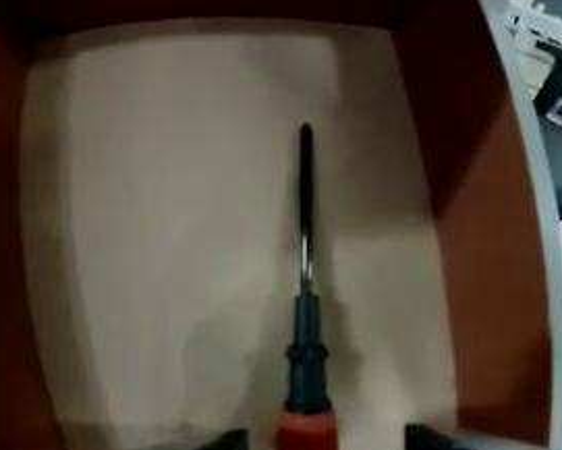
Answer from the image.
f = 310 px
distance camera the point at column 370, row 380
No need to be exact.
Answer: 12 cm.
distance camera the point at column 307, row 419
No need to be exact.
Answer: 9 cm.
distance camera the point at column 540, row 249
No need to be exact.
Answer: 9 cm.
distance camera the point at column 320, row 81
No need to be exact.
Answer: 14 cm.
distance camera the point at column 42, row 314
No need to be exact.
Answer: 10 cm.
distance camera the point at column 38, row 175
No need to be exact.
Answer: 11 cm.
